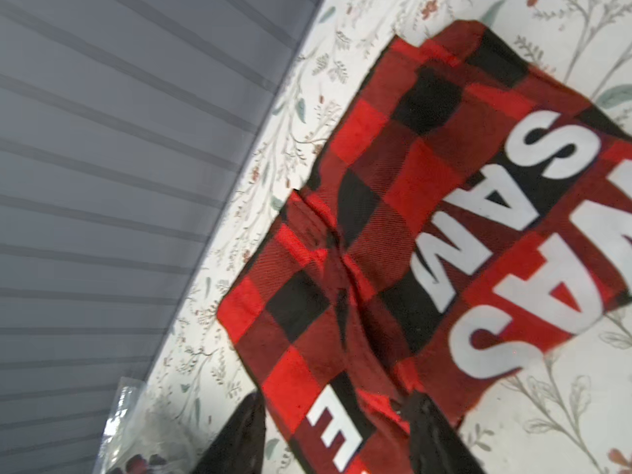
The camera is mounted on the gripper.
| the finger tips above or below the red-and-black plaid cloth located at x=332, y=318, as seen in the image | below |
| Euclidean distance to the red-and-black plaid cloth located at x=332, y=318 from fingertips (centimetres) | 12.8 |
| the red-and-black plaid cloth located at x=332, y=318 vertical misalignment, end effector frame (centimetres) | down by 6.6 |
